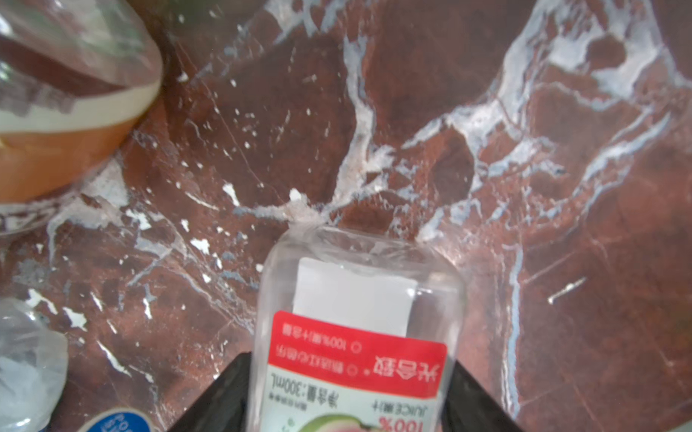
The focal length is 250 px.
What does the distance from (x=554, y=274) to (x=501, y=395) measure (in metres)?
0.06

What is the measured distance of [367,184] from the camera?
110mm

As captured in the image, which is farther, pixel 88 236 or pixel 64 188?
pixel 88 236

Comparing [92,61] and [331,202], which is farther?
[331,202]

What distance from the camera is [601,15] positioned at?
0.312ft

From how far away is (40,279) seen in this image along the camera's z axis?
12.7 centimetres

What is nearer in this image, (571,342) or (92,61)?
(92,61)

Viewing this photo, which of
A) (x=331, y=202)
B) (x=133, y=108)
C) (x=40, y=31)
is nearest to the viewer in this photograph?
(x=40, y=31)

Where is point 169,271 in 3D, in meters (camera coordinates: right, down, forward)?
(-0.086, 0.025, 0.122)

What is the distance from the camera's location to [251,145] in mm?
110

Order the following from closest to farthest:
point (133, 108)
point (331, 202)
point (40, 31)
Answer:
point (40, 31), point (133, 108), point (331, 202)

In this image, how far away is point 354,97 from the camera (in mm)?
104

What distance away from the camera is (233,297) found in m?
0.12

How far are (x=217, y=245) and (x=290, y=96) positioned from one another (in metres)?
0.07

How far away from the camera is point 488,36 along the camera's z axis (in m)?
0.10

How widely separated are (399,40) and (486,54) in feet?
0.11

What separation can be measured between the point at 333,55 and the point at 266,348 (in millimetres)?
101

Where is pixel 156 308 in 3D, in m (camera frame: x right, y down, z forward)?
(-0.096, 0.044, 0.126)

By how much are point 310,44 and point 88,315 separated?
0.17 m

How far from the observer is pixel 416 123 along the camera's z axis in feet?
0.34

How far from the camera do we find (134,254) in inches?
4.79

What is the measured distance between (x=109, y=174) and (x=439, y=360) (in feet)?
0.50

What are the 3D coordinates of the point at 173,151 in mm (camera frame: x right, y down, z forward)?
(-77, -27, 112)
